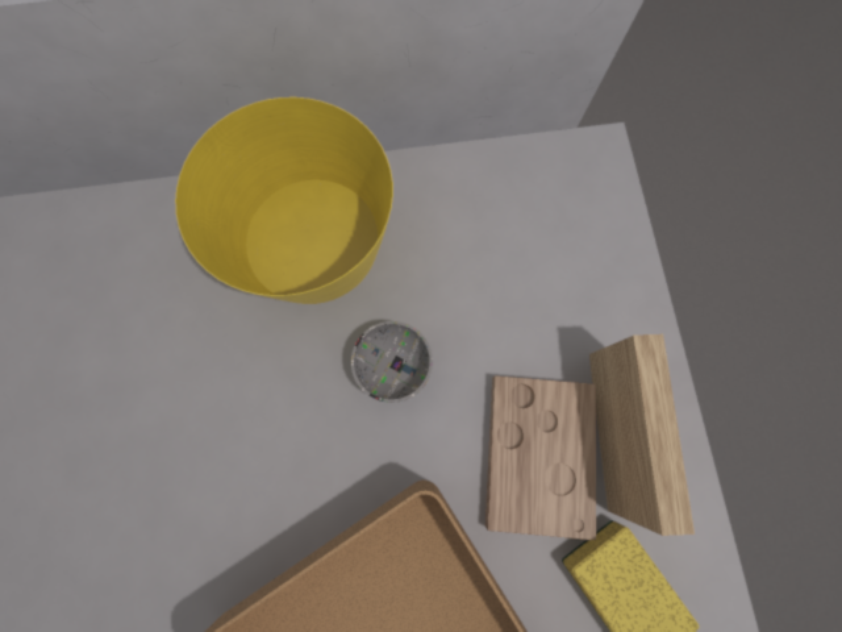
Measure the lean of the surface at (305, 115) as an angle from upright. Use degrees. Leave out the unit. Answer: 11
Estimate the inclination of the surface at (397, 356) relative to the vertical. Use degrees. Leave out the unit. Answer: 89
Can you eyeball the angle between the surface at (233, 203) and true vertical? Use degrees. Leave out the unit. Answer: 12
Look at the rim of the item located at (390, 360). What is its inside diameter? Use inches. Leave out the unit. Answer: 3.3
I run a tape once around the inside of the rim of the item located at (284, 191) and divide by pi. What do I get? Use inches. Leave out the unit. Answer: 8.5
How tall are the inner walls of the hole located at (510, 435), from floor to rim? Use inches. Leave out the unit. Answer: 0.3
